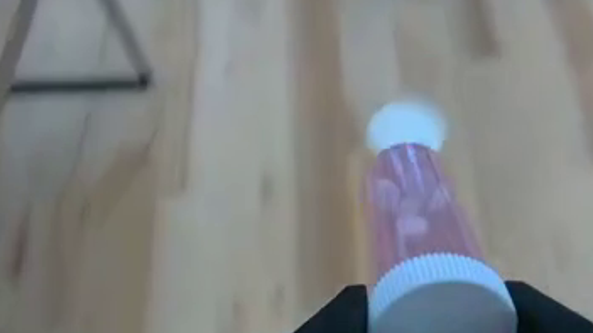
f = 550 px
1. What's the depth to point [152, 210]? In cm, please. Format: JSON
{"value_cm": 38.1}
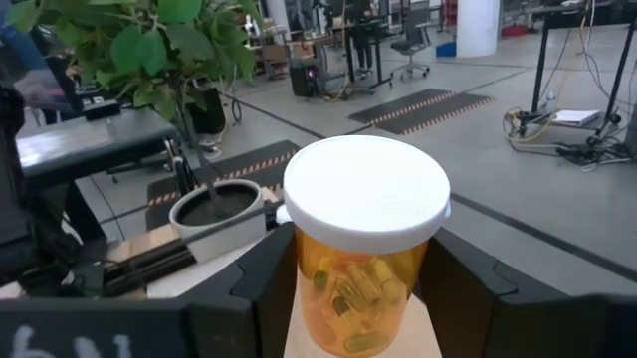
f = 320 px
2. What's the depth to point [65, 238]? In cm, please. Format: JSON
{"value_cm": 49.5}
